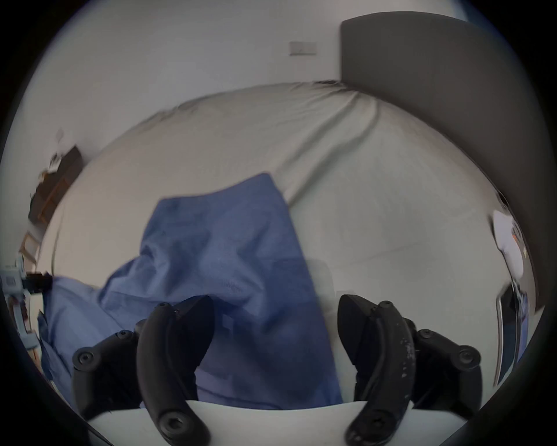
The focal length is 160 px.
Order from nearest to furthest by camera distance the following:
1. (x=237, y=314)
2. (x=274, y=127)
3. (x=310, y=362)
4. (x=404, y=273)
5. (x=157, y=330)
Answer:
(x=157, y=330), (x=310, y=362), (x=404, y=273), (x=237, y=314), (x=274, y=127)

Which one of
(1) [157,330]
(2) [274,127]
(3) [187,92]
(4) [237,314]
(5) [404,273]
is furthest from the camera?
(3) [187,92]

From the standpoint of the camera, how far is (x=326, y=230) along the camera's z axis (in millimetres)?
146

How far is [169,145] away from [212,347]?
41.8 centimetres

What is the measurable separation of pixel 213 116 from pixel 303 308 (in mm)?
540

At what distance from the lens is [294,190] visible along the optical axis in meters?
0.18

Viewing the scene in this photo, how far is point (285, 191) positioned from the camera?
0.584ft

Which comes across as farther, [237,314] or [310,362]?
[237,314]

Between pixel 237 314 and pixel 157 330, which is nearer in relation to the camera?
pixel 157 330

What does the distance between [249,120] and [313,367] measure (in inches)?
17.21

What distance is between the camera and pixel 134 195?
0.686 feet

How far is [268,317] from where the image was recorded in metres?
0.10

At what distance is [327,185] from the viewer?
0.593ft

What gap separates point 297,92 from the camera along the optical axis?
1.798 ft

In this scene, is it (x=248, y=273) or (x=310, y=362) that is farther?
(x=248, y=273)

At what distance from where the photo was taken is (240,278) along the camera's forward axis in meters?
0.16

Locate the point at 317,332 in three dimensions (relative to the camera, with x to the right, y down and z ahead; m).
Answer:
(0.027, 0.076, 0.096)

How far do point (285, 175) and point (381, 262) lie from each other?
143 mm

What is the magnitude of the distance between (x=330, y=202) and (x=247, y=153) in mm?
151

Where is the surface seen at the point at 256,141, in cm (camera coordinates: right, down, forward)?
(-3.9, -14.0, 26.0)

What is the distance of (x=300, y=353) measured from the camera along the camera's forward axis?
3.45 inches

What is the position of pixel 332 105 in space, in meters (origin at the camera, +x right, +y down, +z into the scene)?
(0.156, -0.344, 0.387)

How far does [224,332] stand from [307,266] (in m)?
0.10
